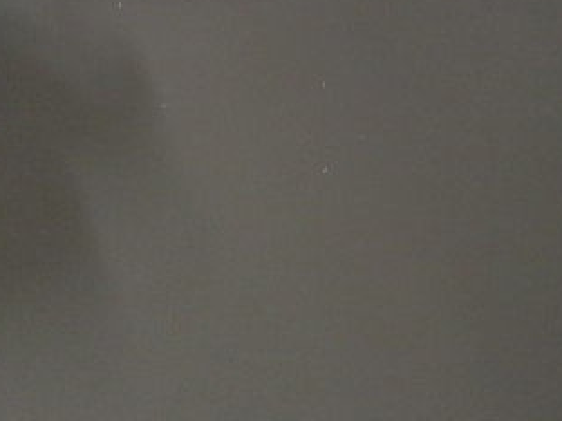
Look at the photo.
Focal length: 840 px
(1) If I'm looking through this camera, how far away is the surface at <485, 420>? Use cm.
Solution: 36.4 centimeters
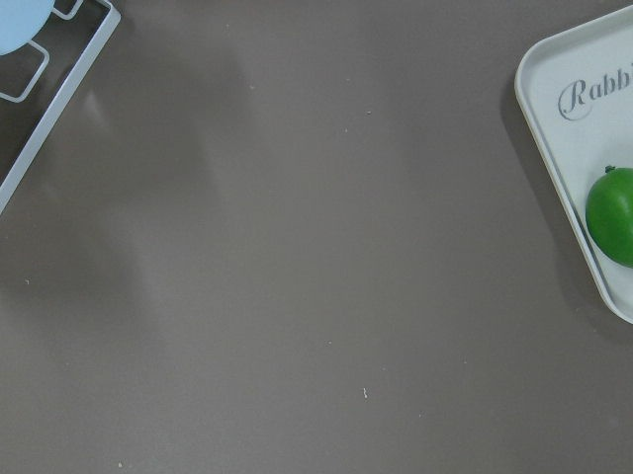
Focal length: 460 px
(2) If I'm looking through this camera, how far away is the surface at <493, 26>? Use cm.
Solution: 34.5 centimeters
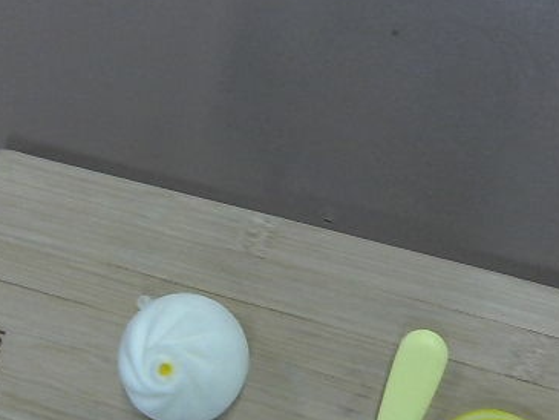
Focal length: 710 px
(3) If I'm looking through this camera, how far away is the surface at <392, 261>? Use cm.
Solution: 32.0 centimeters
